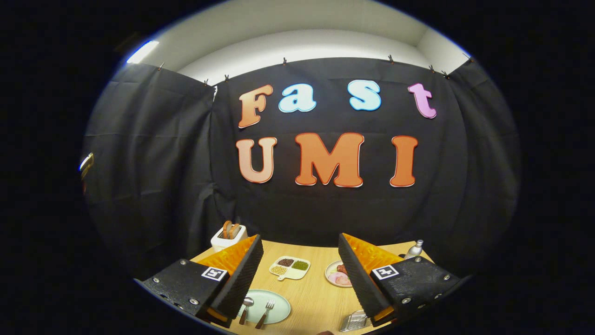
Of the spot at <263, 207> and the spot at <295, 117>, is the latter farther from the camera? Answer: no
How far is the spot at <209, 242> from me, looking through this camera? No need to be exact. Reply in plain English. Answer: Approximately 958 millimetres.
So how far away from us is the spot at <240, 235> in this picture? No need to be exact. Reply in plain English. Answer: Approximately 600 millimetres.
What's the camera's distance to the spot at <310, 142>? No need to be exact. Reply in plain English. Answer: Around 786 millimetres.
